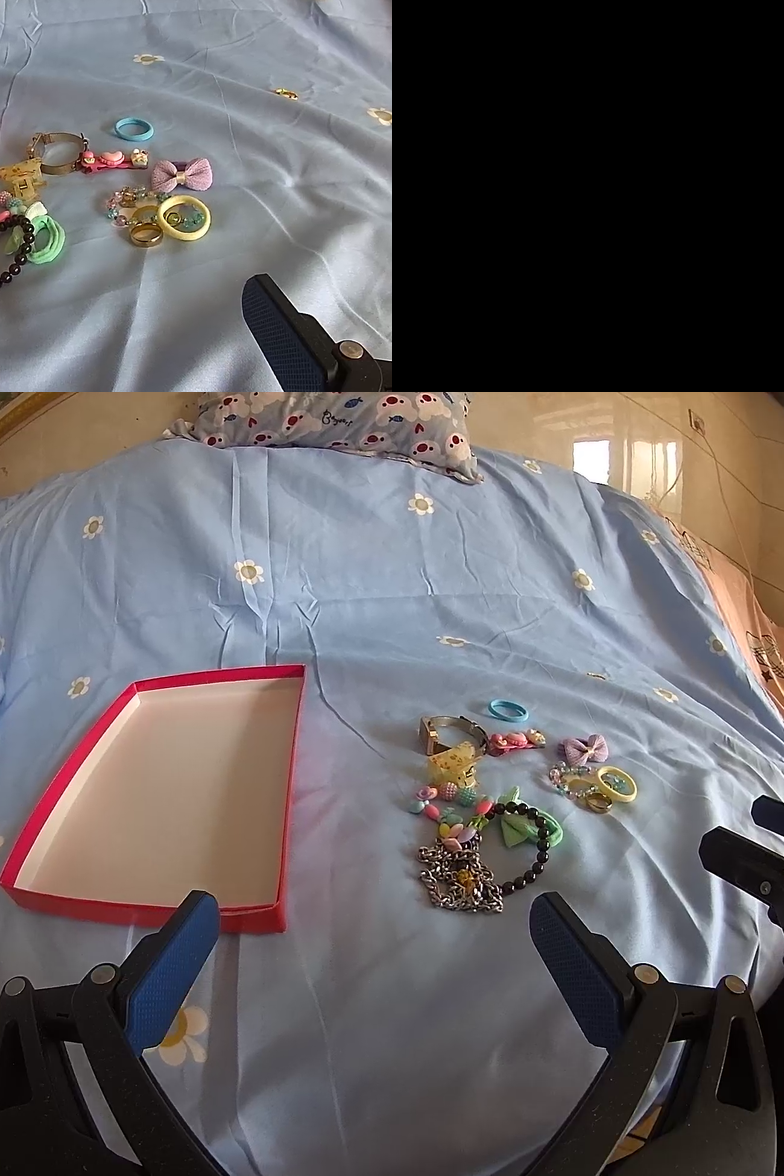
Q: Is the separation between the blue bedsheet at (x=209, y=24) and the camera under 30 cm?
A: nope
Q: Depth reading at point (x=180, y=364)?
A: 15.6 cm
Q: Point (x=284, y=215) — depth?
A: 26.0 cm
